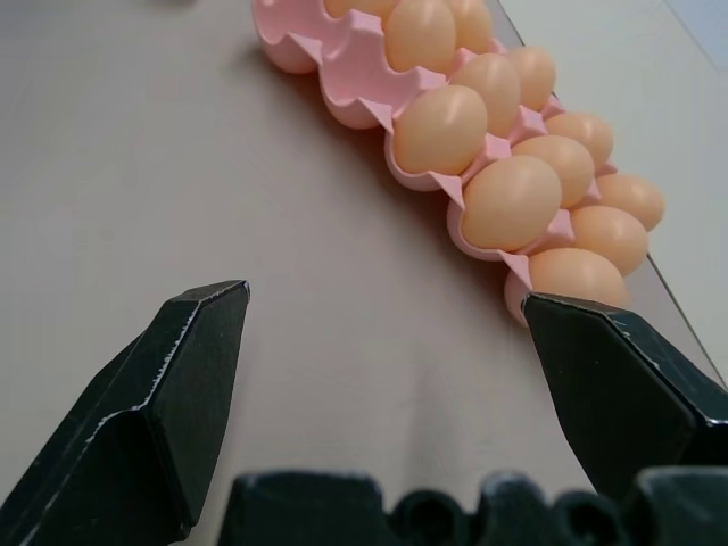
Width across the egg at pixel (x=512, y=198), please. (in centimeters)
The egg at pixel (x=512, y=198): about 4.1 cm.
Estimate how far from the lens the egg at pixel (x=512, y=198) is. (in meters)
Approximately 0.188 m.
